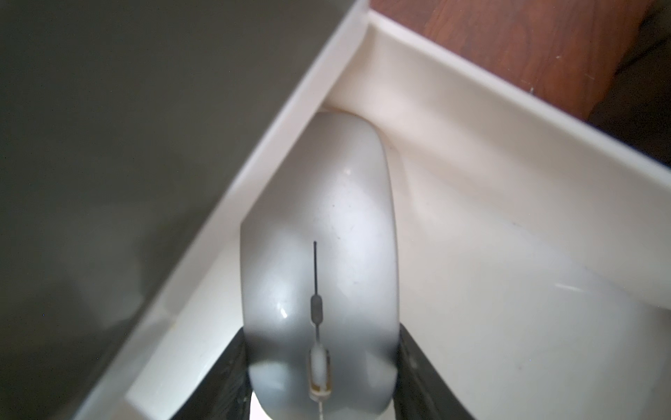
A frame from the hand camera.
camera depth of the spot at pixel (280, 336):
7.1 cm
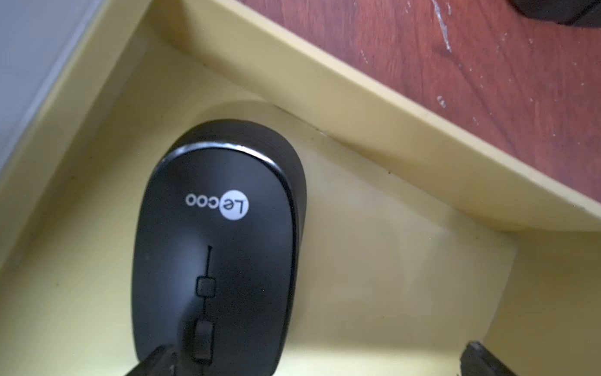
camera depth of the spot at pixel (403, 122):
9.0 cm
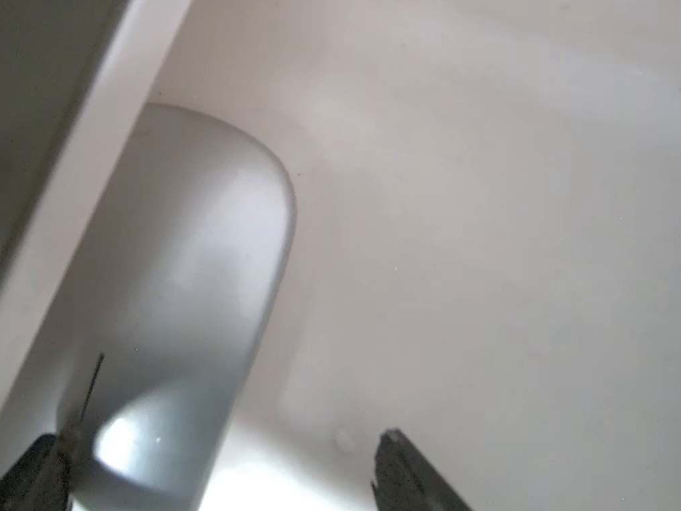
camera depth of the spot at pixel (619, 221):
13.3 cm
